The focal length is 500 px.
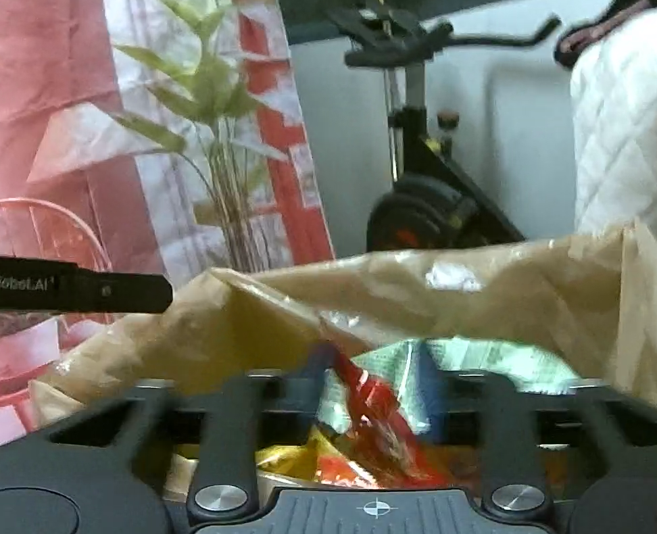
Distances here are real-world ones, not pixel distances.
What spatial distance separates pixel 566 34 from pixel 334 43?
84.5 cm

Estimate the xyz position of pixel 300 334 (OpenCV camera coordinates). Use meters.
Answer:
(-0.020, 0.047, 0.351)

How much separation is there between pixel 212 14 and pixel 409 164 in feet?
2.023

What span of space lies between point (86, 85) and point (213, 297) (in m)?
0.729

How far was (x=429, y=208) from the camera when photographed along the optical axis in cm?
120.9

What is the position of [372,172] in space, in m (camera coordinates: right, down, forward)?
(0.143, -0.310, 1.630)

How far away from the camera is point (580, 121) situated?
69.6 centimetres

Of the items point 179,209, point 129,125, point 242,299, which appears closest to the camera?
point 242,299

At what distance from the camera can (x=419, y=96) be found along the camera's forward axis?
1.171m

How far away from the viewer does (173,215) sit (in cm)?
100.3

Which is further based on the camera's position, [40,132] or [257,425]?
[40,132]

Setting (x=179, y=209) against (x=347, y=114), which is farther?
(x=347, y=114)

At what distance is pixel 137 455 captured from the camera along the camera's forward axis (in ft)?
0.225

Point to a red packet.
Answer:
(386,422)

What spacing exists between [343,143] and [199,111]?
2.178 ft

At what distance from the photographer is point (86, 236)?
91.4 centimetres

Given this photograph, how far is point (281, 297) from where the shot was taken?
14.11 inches

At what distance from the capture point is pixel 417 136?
3.954ft
